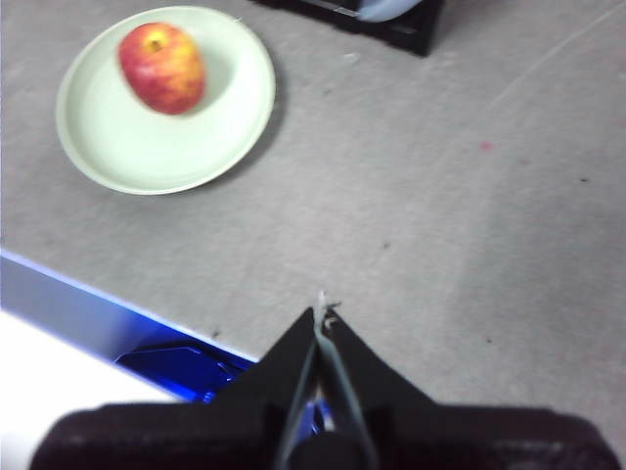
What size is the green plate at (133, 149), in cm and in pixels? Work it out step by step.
Actual size ≈ 20.4 cm
Opposite edges: (66, 150), (265, 50)
Size in the image = √((265 − 66)² + (150 − 50)²) = 223 px
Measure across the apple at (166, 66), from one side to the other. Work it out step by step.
Actual size ≈ 6.4 cm
Opposite edges: (130, 85), (197, 51)
Size in the image = √((197 − 130)² + (85 − 51)²) = 75 px
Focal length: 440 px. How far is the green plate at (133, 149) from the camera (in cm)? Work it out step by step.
Distance from the camera = focal length × actual size ÷ size in the image = 440 × 20.4 ÷ 223 = 40.3 cm
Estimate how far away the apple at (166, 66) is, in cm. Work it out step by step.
Distance from the camera = focal length × actual size ÷ size in the image = 440 × 6.4 ÷ 75 = 37.5 cm
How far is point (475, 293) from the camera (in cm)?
37.1
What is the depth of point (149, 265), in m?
0.39
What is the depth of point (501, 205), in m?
0.39
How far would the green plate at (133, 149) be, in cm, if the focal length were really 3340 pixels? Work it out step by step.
Distance from the camera = focal length × actual size ÷ size in the image = 3340 × 20.4 ÷ 223 = 305.5 cm
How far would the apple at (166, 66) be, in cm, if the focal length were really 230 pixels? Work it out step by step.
Distance from the camera = focal length × actual size ÷ size in the image = 230 × 6.4 ÷ 75 = 19.6 cm
